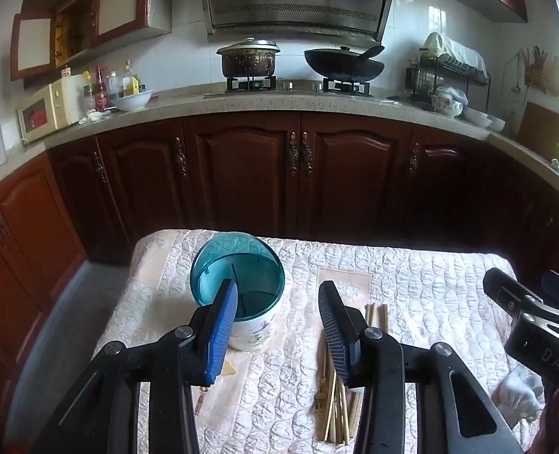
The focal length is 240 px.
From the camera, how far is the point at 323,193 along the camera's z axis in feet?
2.849

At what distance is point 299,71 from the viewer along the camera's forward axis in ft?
3.512

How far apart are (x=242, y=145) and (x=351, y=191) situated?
16.52 inches

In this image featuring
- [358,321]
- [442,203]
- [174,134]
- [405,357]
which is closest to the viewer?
[405,357]

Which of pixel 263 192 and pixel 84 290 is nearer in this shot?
pixel 263 192

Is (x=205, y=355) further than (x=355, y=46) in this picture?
No

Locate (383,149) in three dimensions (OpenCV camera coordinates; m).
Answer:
(0.361, -0.267, 0.761)

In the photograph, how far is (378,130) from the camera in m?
0.722

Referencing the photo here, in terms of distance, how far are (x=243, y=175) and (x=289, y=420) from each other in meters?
0.747

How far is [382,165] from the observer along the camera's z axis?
2.605ft

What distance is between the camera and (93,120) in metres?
0.729

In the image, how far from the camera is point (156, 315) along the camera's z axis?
362mm

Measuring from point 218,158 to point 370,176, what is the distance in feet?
1.770

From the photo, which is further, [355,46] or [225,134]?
[355,46]

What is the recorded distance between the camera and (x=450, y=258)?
407mm

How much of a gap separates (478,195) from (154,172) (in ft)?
4.343

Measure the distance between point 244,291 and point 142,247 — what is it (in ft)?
0.955

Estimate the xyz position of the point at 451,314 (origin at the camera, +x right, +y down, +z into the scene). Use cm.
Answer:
(32.4, 16.3, 35.1)

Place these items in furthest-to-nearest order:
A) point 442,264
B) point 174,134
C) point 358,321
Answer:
point 174,134 → point 442,264 → point 358,321

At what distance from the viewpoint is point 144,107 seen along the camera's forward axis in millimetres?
743

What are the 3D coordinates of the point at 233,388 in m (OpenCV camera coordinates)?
(-0.063, 0.220, 0.275)

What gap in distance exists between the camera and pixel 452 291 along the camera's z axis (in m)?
0.377

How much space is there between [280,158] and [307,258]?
0.464m
